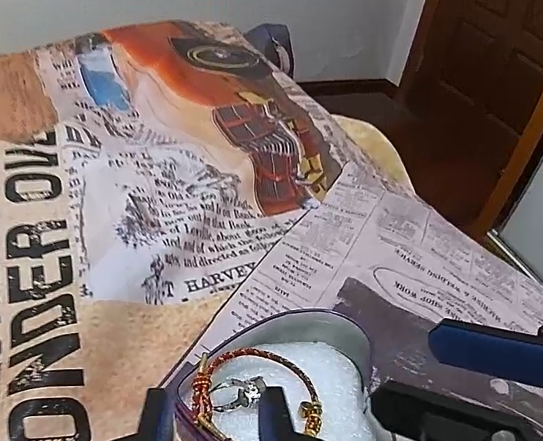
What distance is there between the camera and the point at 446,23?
1.835 meters

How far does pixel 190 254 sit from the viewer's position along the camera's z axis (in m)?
0.287

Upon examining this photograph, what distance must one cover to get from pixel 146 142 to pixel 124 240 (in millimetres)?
182

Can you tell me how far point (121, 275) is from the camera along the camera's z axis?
0.782 feet

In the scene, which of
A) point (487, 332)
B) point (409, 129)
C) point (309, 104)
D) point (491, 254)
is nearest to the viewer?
point (487, 332)

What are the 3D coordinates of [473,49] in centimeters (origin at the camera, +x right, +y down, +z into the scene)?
(90.3, -78.3, 176.8)

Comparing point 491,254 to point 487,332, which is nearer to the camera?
point 487,332

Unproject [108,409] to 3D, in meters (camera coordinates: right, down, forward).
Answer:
(-0.079, 0.091, 0.195)

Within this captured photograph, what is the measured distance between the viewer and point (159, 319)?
246 mm

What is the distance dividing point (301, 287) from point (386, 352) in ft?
0.222

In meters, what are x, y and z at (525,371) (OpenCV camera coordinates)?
(0.093, 0.050, 0.138)

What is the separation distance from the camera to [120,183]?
0.994 ft

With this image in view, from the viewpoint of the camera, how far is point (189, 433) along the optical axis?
17.8 cm

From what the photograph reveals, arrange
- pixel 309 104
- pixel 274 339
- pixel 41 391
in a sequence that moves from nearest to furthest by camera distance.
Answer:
1. pixel 41 391
2. pixel 274 339
3. pixel 309 104

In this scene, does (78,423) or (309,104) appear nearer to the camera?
(78,423)

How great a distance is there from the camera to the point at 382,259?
312 mm

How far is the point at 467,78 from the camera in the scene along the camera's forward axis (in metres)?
1.836

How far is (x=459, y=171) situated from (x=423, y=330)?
5.756 ft

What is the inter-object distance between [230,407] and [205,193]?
17.8 centimetres

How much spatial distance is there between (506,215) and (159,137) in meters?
1.137

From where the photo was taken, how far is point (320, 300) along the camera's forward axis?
275 mm

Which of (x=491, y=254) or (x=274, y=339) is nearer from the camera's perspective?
(x=274, y=339)

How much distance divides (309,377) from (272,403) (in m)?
0.107
